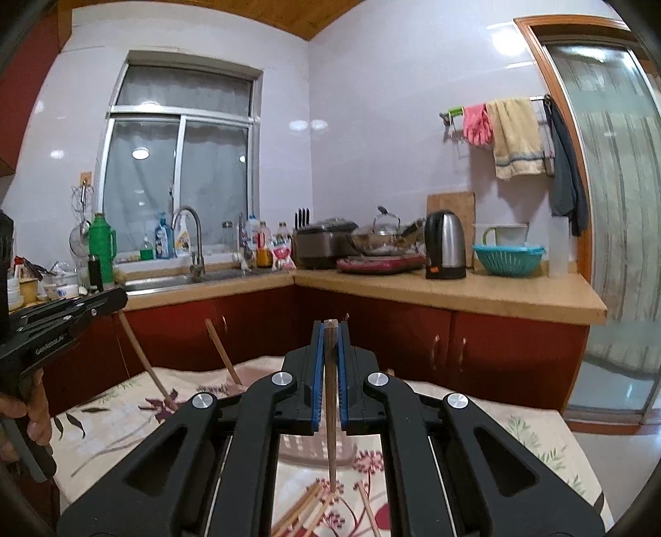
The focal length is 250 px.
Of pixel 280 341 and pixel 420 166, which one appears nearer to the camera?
pixel 280 341

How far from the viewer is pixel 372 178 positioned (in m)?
1.468

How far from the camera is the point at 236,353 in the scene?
0.949 metres

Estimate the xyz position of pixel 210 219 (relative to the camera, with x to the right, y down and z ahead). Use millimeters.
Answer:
(-814, -315, 1573)

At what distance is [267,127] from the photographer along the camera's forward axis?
1613mm

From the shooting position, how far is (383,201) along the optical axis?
1.422 metres

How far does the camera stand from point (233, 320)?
949 mm

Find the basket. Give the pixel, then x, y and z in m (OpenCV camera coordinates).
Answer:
(306, 450), at (-0.036, 0.271, 0.300)

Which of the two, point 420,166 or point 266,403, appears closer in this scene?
point 266,403

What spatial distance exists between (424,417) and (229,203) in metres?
1.825

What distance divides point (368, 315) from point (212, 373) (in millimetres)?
529

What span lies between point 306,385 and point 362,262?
3.102ft

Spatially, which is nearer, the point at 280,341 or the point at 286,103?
the point at 280,341

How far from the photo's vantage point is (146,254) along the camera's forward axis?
1.158 m

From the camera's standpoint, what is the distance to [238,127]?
1646mm

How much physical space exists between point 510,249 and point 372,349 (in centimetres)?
57.6

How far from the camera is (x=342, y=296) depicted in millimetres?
919

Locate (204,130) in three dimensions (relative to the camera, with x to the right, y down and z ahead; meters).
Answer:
(-0.912, -0.977, 1.488)
